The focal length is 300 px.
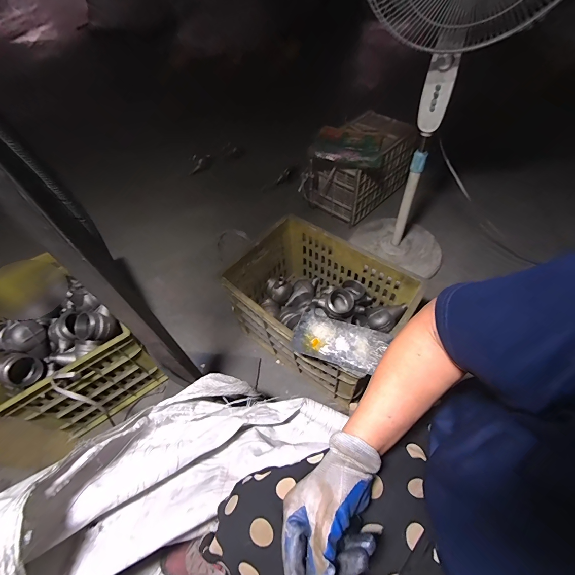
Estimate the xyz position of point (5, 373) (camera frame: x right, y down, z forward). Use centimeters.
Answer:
(-69.7, 21.2, 74.7)

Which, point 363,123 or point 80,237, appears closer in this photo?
point 80,237

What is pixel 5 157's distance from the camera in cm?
28.8

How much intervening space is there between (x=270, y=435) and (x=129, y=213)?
133.2cm

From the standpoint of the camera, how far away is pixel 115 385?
0.939 meters

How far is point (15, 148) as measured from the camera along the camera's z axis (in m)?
0.288

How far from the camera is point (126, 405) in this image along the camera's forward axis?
99.8 centimetres

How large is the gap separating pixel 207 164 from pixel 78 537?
1863 mm

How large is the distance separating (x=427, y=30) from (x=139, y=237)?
4.512 ft

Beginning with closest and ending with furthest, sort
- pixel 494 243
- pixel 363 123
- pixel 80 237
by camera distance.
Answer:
1. pixel 80 237
2. pixel 494 243
3. pixel 363 123

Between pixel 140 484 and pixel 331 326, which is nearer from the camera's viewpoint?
pixel 140 484

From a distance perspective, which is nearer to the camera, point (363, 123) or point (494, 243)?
point (494, 243)

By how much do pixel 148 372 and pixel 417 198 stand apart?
4.655ft

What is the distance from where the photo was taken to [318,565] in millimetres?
279

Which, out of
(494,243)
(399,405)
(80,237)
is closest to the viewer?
(399,405)

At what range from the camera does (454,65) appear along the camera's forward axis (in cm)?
74.5

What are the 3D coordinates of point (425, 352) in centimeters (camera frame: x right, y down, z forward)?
(15.3, 7.2, 33.6)

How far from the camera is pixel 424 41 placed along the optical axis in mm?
673

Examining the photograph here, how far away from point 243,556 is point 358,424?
19.5 centimetres

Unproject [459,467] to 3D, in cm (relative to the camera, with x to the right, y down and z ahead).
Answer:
(14.2, 14.9, 25.0)

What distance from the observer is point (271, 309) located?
1.076m

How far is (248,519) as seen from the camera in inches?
13.58

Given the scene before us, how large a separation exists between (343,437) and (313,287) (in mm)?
833
